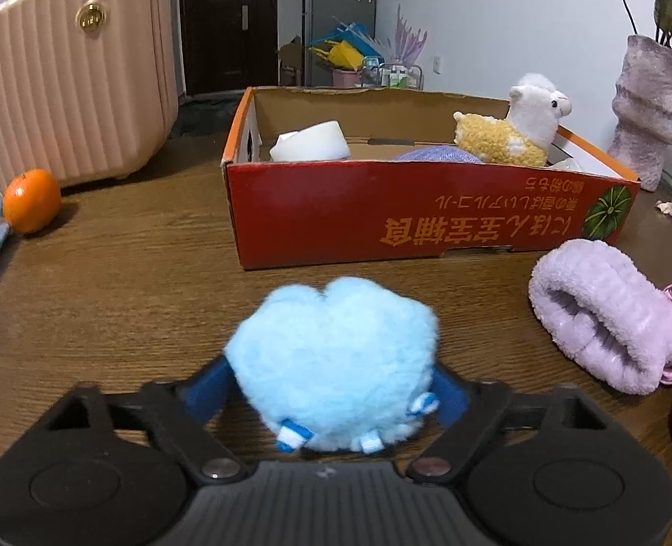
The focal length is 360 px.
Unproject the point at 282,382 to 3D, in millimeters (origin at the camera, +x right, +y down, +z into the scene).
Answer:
(-18, 38, 120)

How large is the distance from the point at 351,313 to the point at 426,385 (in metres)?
0.04

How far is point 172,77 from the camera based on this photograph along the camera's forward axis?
34.8cm

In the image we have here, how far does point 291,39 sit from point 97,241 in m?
4.50

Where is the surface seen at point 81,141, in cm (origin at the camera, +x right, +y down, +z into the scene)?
(-24.6, -12.8, 26.8)

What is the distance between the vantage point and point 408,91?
1.205ft

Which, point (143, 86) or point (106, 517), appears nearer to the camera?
point (106, 517)

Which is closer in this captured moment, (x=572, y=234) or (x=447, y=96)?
(x=572, y=234)

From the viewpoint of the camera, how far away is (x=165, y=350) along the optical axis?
0.17m

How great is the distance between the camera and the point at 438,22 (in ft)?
4.57

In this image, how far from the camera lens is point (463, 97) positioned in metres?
0.38

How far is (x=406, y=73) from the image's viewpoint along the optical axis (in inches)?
63.89

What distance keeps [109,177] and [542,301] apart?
0.41 metres

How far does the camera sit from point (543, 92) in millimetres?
271

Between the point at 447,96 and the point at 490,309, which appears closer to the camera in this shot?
the point at 490,309

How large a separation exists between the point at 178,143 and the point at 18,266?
255 mm

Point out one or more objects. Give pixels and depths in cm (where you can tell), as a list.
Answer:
- white roll (310, 141): 25.1 cm
- red cardboard box (426, 222): 21.1 cm
- blue plush heart (332, 363): 12.2 cm
- table (113, 300): 19.1 cm
- lilac fleece band (599, 324)
- plush alpaca (517, 128): 30.6 cm

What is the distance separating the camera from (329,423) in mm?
115
